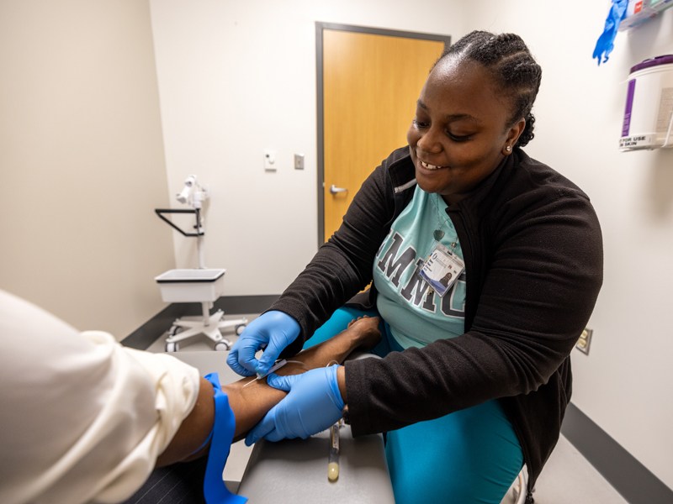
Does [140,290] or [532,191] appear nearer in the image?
[532,191]

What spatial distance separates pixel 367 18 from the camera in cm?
225

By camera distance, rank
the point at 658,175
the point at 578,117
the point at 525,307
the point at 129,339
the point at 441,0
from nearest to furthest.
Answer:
1. the point at 525,307
2. the point at 658,175
3. the point at 578,117
4. the point at 129,339
5. the point at 441,0

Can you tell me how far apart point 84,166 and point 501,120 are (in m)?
1.85

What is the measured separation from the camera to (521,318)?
0.61m

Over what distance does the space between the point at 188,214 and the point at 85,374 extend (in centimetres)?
223

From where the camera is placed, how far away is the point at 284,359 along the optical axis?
2.69 feet

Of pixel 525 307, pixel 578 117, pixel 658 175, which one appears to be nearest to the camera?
pixel 525 307

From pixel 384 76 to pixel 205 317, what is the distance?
213 cm

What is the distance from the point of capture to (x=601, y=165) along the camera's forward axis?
3.81ft

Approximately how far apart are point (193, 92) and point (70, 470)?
2.39 m

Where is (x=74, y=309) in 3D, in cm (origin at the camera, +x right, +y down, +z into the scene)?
(-125, 27, 150)

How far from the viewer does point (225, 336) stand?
2.20 meters

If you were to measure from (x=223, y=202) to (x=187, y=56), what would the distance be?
39.1 inches

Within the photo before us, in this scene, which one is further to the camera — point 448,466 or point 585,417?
point 585,417

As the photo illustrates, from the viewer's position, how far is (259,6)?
2.12 m

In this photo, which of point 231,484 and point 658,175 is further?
point 658,175

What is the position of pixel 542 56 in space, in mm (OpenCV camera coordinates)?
(954, -907, 1468)

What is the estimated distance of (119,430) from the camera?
1.16ft

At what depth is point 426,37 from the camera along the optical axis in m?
2.34

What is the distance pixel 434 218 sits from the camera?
0.86 metres

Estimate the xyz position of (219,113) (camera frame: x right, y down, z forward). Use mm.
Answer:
(-826, -974, 2227)

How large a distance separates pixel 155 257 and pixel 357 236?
1.75 meters
